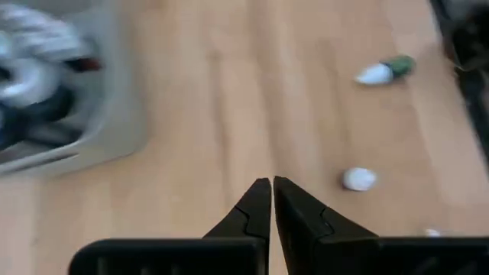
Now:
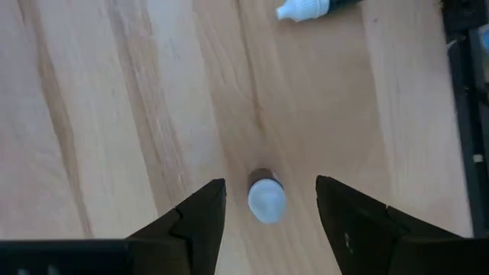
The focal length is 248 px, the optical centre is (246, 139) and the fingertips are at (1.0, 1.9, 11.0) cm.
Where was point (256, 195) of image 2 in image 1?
[351, 177]
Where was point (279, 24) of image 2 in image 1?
[357, 86]
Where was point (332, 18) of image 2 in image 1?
[389, 85]
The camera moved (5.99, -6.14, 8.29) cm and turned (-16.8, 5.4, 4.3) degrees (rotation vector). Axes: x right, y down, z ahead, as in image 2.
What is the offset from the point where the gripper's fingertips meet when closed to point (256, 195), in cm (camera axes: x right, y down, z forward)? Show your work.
Match in image 1: (351, 177)
Lens distortion: small
With the camera's turn undone = (351, 177) rotated by (16.8, -5.4, -4.3) degrees = (324, 97)
Shift in y = 97 − 195 = -98 px
Pixels from centre = 97 − 139 = -42 px
Depth = (focal length × move down − pixels from centre × move ahead) ÷ shift = (248 × (-6.14) − (-42) × 8.29) ÷ (-98) = (-1522.72 − (-348.18)) ÷ (-98) = -1174.54 ÷ (-98) = 12.0 cm
Right of the camera = (x − centre x) × depth ÷ focal length = (256 − 246) × 12.0 ÷ 248 = 0.5 cm
Down from the camera = (y − centre y) × depth ÷ focal length = (195 − 139) × 12.0 ÷ 248 = 2.7 cm
From the fingertips = (right, down, depth) − fingertips = (0.5, 2.7, 12.0) − (1.0, 1.9, 11.0) = (-0.5, 0.8, 1.0) cm
Would the fingertips close on that exact spot? maybe
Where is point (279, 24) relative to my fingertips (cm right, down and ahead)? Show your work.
Match in image 1: (357, 86)
Lens distortion: small
With the camera's turn undone = (357, 86) rotated by (16.8, -5.4, -4.3) degrees = (334, -2)
Shift in x = 334 − 279 = 55 px
Pixels from centre = 334 − 246 = 88 px
Depth = (focal length × move right − pixels from centre × move ahead) ÷ shift = (248 × 5.99 − 88 × 8.29) ÷ 55 = (1485.52 − 729.52) ÷ 55 = 756 ÷ 55 = 13.7 cm
Right of the camera = (x − centre x) × depth ÷ focal length = (279 − 246) × 13.7 ÷ 248 = 1.8 cm
Down from the camera = (y − centre y) × depth ÷ focal length = (24 − 139) × 13.7 ÷ 248 = -6.4 cm
From the fingertips = (right, down, depth) − fingertips = (1.8, -6.4, 13.7) − (1.0, 1.9, 11.0) = (0.8, -8.3, 2.7) cm
Would the fingertips close on that exact spot? no
